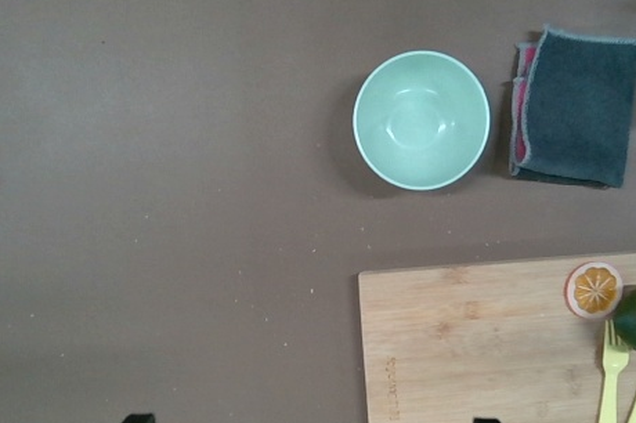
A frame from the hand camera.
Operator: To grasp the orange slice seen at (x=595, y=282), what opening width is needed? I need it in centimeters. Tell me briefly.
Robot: Just about 5.6cm.
